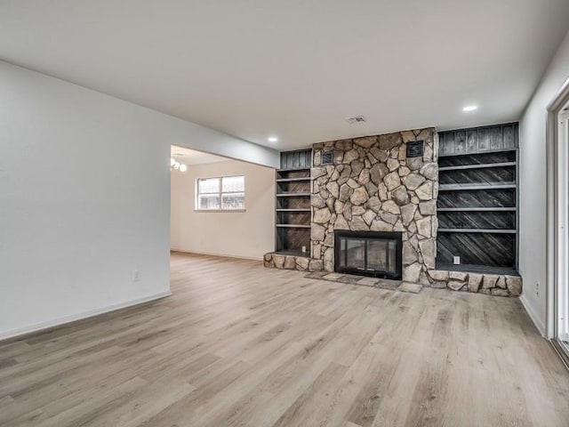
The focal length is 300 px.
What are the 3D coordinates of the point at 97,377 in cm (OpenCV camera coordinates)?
(-136, 119, 217)

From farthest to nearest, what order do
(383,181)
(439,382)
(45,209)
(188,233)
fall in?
(188,233)
(383,181)
(45,209)
(439,382)

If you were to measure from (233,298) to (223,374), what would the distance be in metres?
2.02

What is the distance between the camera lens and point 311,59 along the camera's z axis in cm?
272

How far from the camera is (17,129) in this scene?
114 inches

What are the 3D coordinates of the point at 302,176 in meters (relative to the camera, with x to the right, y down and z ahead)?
(0.43, -0.87, 7.02)

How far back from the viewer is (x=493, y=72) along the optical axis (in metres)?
2.97

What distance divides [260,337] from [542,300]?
112 inches

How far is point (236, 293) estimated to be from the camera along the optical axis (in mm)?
4480

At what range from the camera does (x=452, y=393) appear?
1.97 meters

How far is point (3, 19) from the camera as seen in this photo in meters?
2.17

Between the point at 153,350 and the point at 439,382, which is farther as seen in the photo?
the point at 153,350

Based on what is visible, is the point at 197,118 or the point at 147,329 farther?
the point at 197,118

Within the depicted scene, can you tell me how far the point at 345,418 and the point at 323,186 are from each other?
4.72 metres

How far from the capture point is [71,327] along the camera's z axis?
309cm

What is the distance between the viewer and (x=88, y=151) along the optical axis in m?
3.42

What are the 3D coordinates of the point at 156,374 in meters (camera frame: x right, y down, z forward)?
(-0.95, 1.19, 2.21)

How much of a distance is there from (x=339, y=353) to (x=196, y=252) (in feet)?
22.8

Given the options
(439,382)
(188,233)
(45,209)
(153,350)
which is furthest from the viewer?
(188,233)

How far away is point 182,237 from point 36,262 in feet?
20.0

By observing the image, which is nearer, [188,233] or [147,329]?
[147,329]

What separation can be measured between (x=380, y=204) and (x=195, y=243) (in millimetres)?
5599

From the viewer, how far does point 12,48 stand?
2.57m
